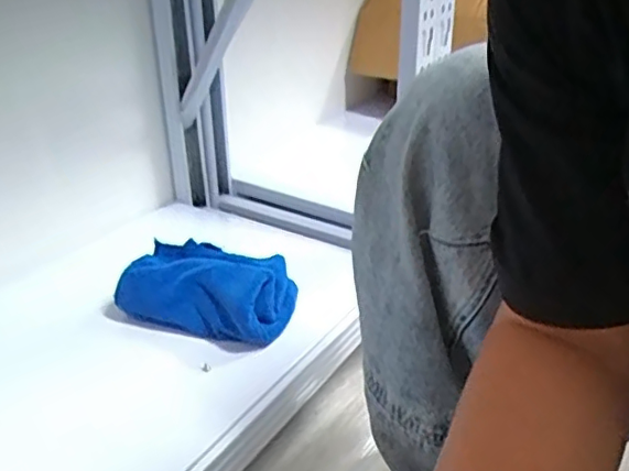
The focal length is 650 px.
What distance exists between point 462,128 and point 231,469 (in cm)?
38.2

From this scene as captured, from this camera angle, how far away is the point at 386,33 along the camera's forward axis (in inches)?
55.75

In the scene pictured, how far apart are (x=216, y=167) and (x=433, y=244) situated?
66.7 cm

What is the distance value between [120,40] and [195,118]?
0.620 ft

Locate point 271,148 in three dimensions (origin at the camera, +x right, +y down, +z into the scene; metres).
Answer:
(-0.078, -0.161, 1.199)

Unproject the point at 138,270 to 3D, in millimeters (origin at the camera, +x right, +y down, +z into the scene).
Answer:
(-194, 38, 731)

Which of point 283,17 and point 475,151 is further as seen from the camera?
point 283,17

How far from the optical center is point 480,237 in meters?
0.404

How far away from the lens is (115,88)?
2.765 feet

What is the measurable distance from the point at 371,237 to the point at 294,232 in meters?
0.548

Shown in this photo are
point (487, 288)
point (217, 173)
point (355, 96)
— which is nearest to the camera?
point (487, 288)

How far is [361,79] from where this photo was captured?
1393 millimetres

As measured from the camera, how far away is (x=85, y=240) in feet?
2.890

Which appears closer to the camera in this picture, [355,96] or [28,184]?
[28,184]

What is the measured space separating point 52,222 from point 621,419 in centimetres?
69.3

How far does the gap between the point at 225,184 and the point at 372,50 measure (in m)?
0.533

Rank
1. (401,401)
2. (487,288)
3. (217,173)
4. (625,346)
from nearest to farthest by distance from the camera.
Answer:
1. (625,346)
2. (487,288)
3. (401,401)
4. (217,173)

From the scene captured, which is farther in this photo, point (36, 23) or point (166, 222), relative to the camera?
point (166, 222)

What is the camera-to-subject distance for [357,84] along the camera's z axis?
4.568 ft

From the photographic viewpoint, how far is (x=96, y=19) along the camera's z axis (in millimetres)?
706

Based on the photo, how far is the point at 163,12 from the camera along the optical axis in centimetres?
87.5

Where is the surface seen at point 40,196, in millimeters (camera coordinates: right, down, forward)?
(-316, -45, 769)

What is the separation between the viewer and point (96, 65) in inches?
29.97
